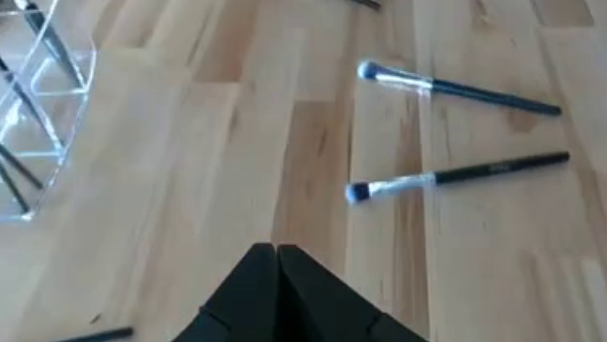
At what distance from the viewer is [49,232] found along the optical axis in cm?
31.6

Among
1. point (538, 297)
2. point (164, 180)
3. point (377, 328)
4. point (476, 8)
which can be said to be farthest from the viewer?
point (476, 8)

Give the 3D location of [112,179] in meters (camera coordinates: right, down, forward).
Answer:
(-0.130, 0.005, 0.344)

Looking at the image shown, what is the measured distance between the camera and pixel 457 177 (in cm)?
33.1

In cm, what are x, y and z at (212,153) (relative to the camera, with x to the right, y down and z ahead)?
(-6.3, -1.2, 35.7)

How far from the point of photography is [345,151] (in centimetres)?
35.3

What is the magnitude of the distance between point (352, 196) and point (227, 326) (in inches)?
10.23

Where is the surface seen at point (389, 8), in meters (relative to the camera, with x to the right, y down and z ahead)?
(0.071, -0.137, 0.461)

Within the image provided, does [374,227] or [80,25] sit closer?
[374,227]

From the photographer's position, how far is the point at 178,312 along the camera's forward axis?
27.9 centimetres

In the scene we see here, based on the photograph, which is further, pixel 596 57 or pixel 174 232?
pixel 596 57

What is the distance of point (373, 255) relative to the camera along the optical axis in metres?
0.300

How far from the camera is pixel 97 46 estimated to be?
449 mm

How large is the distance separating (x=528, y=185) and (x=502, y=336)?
10.1cm

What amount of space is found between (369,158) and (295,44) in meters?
0.138

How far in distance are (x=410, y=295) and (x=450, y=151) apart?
10.9 centimetres

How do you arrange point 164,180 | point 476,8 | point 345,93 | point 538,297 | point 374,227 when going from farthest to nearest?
point 476,8
point 345,93
point 164,180
point 374,227
point 538,297

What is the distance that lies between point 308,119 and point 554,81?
172mm

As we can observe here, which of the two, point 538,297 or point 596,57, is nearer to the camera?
point 538,297

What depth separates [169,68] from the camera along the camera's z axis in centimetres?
42.2

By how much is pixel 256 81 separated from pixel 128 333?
0.701 ft

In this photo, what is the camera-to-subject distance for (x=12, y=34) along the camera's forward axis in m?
0.467

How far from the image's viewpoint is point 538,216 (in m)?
0.314
